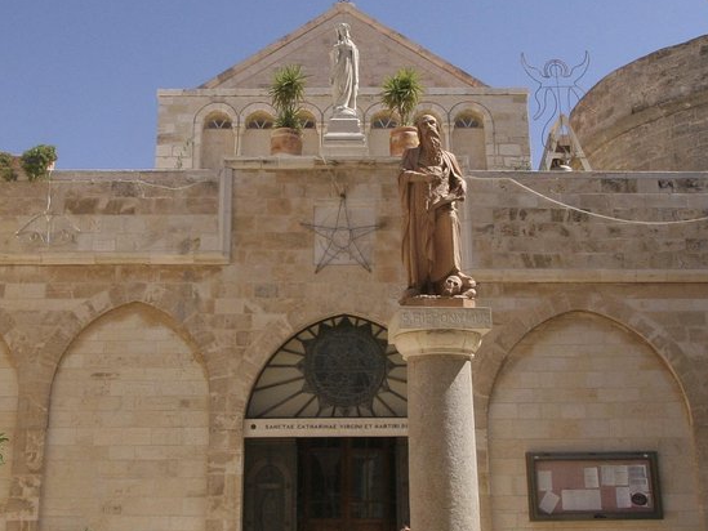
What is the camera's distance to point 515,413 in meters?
12.6

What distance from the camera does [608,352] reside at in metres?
13.0

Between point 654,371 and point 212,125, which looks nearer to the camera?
point 654,371

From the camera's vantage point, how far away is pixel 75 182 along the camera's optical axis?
13395mm

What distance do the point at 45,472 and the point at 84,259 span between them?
317cm

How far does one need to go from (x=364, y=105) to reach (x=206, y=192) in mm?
9009

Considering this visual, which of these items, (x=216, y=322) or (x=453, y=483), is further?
(x=216, y=322)

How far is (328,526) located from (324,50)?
13.7 m

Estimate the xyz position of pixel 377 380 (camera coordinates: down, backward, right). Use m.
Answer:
(1.77, -13.00, 0.36)

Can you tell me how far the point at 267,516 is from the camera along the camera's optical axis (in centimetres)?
1273

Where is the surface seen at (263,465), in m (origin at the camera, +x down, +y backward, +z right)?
(3.05, -12.91, -1.37)

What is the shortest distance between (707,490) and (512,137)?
11262mm

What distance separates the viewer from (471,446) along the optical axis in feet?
23.9

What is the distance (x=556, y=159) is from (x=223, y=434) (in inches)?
373

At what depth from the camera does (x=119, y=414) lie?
12536 millimetres

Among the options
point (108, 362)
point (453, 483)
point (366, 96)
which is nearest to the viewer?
point (453, 483)

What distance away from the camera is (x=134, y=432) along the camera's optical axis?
1247 cm

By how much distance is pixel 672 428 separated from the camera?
1262 cm

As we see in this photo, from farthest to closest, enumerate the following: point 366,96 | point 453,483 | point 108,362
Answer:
1. point 366,96
2. point 108,362
3. point 453,483

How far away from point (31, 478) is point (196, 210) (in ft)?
15.0

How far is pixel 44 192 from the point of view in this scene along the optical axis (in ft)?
43.9

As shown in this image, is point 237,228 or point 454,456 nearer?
point 454,456

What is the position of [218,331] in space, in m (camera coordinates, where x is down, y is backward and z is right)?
(1.00, -12.85, -2.05)
